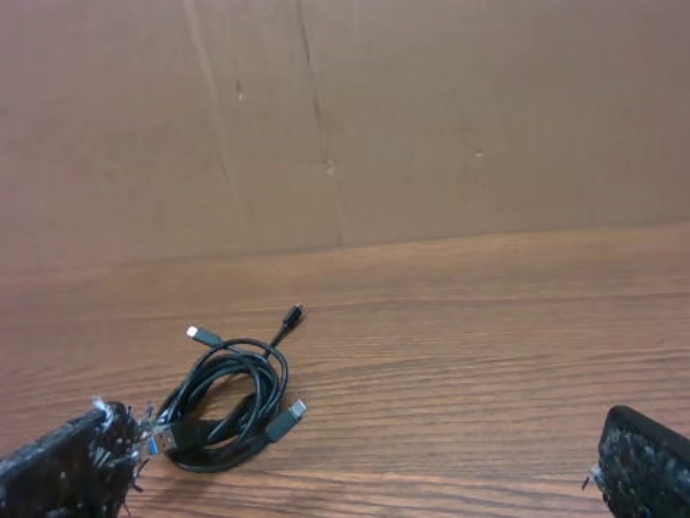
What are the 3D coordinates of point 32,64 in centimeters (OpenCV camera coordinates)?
(-42.0, -26.3, 65.0)

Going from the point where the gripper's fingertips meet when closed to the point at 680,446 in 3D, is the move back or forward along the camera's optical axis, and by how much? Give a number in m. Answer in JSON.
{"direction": "back", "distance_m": 0.023}

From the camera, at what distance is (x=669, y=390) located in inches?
12.62

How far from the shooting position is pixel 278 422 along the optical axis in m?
0.342

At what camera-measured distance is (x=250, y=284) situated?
611 mm

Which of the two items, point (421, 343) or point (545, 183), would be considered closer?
point (421, 343)

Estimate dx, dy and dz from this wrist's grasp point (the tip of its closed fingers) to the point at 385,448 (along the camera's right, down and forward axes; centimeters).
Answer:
(2.3, 9.9, 23.3)

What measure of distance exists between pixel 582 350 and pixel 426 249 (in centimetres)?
26.6

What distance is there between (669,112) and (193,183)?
615mm

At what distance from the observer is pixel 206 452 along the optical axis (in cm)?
33.9

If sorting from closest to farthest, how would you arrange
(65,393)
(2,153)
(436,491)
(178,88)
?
(436,491) < (65,393) < (178,88) < (2,153)

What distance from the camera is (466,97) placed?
1.809ft

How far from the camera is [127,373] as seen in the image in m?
0.475

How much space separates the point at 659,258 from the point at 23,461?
56.8 centimetres

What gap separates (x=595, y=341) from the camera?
0.382 meters

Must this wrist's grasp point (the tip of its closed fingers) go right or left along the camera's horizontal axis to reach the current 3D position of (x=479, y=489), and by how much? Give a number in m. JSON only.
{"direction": "right", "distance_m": 0.077}

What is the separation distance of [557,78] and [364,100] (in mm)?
228

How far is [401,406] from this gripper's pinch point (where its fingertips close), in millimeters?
281

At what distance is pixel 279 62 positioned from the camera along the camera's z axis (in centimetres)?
58.1

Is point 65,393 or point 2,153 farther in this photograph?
point 2,153

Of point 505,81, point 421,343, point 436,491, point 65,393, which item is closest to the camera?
point 436,491

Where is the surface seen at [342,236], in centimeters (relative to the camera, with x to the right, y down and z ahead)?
(-0.2, -3.2, 66.3)

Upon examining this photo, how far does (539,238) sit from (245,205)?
1.325 feet

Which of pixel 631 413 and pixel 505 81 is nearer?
pixel 631 413

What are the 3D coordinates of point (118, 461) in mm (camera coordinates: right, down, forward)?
(-42, 38, 90)

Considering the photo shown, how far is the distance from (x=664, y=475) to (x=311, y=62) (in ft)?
1.900

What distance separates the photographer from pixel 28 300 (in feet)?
2.293
